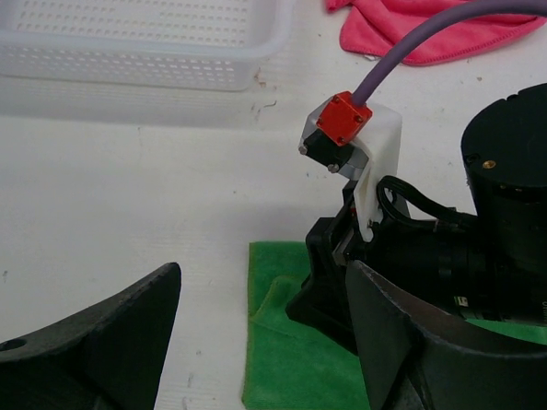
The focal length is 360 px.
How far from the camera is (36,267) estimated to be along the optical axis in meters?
0.33

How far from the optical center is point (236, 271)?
341 millimetres

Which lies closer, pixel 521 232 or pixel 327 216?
pixel 521 232

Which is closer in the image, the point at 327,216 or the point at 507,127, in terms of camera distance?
the point at 507,127

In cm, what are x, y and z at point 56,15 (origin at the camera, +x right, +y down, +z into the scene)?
(-24.9, -21.8, 41.6)

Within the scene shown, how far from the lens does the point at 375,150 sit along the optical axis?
17.9 cm

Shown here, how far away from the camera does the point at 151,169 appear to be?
0.37m

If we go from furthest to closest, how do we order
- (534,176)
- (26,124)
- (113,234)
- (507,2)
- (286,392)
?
(26,124) > (113,234) > (286,392) > (507,2) > (534,176)

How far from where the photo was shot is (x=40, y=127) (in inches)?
14.74

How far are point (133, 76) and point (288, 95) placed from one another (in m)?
0.16

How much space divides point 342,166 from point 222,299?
0.20 meters

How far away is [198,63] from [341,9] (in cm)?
22.2

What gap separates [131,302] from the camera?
10.0cm

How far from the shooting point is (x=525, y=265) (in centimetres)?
15.1

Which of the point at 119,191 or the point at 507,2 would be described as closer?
the point at 507,2

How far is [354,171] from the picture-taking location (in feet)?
0.63

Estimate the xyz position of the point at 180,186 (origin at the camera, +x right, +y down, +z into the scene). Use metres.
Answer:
(-0.094, -0.018, 0.364)

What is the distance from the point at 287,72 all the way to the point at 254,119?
73mm

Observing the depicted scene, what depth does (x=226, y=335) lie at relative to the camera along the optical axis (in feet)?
1.06

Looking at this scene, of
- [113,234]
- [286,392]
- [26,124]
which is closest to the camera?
[286,392]

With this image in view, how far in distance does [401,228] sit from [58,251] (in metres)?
0.31

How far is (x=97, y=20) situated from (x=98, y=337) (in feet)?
1.46

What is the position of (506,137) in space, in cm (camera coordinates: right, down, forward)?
(8.7, -2.5, 13.1)
